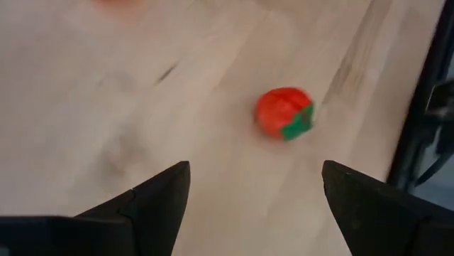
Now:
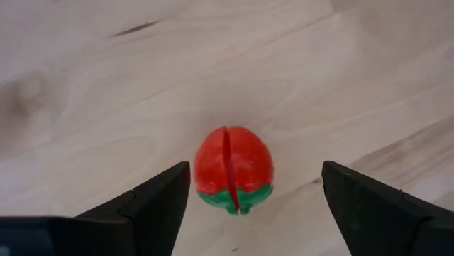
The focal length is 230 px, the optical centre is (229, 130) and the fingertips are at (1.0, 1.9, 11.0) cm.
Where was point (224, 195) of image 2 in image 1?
[297, 117]
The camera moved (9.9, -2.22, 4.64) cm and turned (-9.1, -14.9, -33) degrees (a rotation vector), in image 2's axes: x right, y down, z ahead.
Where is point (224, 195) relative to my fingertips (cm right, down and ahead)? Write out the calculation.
Match in image 1: (297, 117)
Lens distortion: small
Corrected for the turn = (297, 117) rotated by (9.1, 14.9, 33) degrees = (373, 141)
Shift in x = 373 - 224 = 149 px
Pixels from centre = 373 - 229 = 144 px
Depth = (focal length * move right - pixels from centre * move ahead) / shift = (230 * 9.9 - 144 * 4.64) / 149 = (2277 - 668.16) / 149 = 1608.84 / 149 = 10.8 cm
Right of the camera = (x - centre x) * depth / focal length = (224 - 229) * 10.8 / 230 = -0.2 cm
Down from the camera = (y - centre y) * depth / focal length = (195 - 130) * 10.8 / 230 = 3.1 cm
Offset = (right, down, depth) - fingertips = (-0.2, 3.1, 10.8) - (1.0, 1.9, 11.0) = (-1.2, 1.2, -0.2) cm
Would closing now pinch that exact spot? maybe
